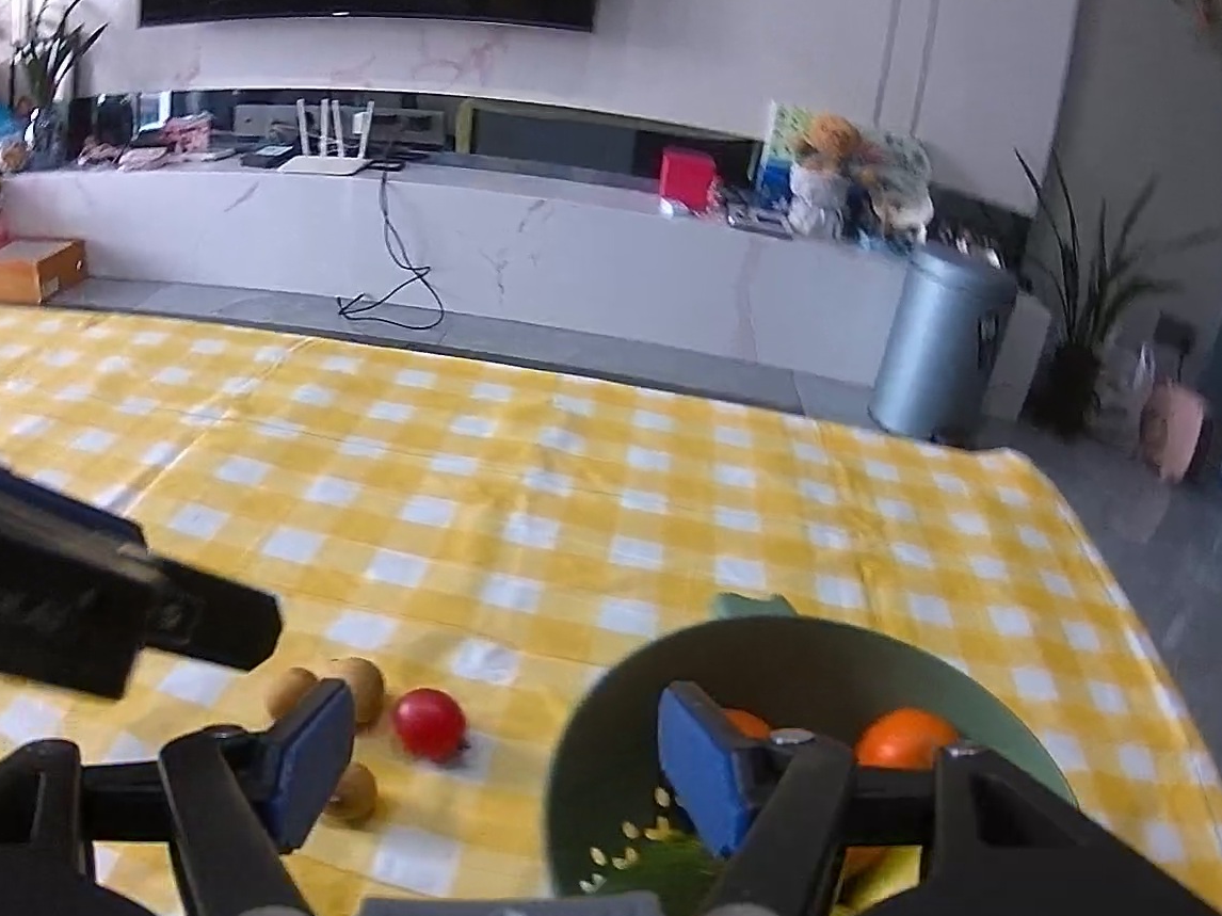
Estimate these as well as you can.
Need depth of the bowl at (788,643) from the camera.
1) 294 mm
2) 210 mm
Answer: 1
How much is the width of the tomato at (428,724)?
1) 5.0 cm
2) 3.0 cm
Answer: 2
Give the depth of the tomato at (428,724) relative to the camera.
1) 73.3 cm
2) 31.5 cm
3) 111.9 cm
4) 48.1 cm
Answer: 2
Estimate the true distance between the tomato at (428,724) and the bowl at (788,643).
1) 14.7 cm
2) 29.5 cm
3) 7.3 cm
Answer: 1
